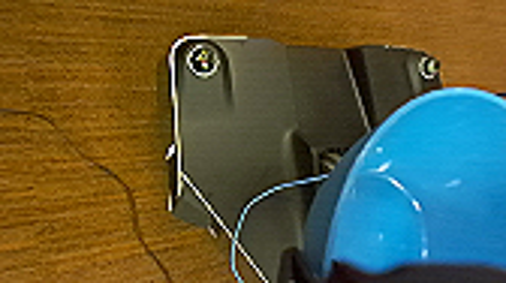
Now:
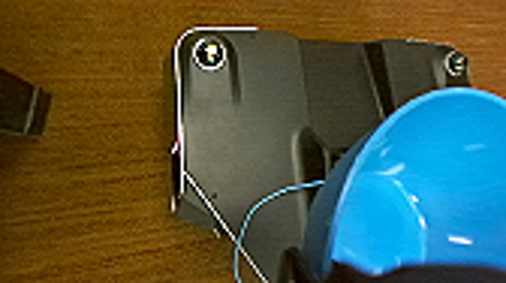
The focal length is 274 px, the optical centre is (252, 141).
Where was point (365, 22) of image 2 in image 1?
[347, 28]
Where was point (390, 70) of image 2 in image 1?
[370, 74]
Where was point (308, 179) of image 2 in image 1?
[301, 176]
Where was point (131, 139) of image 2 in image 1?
[123, 144]
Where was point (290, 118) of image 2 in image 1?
[280, 121]
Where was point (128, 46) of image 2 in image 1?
[118, 52]
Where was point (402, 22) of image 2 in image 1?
[380, 28]
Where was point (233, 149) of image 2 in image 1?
[227, 150]
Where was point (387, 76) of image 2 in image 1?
[367, 80]
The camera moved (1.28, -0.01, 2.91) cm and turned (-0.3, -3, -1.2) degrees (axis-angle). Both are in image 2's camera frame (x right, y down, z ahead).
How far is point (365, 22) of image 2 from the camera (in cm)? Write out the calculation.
Match in image 1: (347, 28)
Lens distortion: small
With the camera's turn undone = (347, 28) rotated by (0.3, 3, 1.2) degrees = (366, 26)
Disparity in y = 26 - 22 = 4 px, too small to triangulate
Depth by eye: about 87.7 cm
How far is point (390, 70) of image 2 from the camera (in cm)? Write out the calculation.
Match in image 1: (370, 74)
Lens distortion: small
With the camera's turn undone = (370, 74) rotated by (0.3, 3, 1.2) degrees = (389, 74)
Disparity in y = 74 - 70 = 4 px, too small to triangulate
Depth by eye: about 57.2 cm
